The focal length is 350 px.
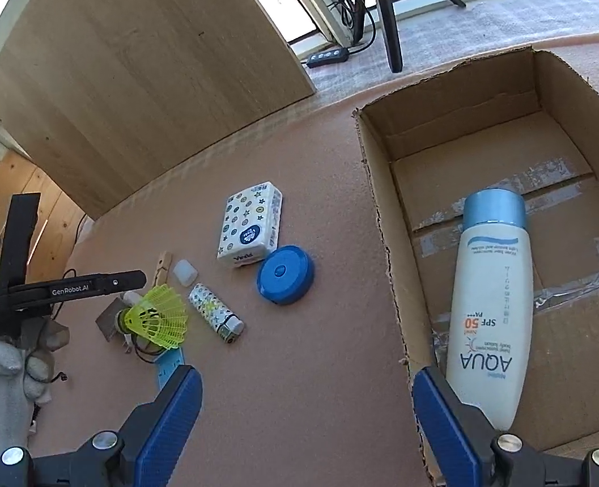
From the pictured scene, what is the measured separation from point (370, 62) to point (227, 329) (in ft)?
1.217

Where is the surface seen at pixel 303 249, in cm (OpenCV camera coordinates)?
(0.3, 0.5, 30.0)

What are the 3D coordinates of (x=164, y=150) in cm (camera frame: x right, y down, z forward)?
(-22.1, -15.6, 53.2)

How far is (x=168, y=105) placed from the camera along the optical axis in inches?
18.43

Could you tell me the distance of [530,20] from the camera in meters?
0.308

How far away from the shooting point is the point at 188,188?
0.481m

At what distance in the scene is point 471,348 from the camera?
155 millimetres

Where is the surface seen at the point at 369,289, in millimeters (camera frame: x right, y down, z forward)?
(50, 33, 246)

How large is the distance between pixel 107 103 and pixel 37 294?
1.239 feet

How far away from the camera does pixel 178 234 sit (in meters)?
0.430

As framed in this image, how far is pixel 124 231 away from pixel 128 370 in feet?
0.887

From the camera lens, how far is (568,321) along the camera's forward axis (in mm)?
156

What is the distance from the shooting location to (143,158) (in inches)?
21.49

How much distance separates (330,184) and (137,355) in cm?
26.9

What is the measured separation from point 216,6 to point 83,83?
0.843ft

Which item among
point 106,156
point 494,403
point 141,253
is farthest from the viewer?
point 106,156

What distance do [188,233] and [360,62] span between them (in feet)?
1.047

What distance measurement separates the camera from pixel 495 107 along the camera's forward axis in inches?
9.47

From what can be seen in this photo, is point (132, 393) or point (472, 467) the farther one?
point (132, 393)

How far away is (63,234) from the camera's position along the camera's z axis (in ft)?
2.219

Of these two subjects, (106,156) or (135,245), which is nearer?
(135,245)

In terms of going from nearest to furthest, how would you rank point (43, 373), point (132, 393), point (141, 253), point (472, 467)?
point (472, 467)
point (43, 373)
point (132, 393)
point (141, 253)

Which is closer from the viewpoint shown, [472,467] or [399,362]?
[472,467]
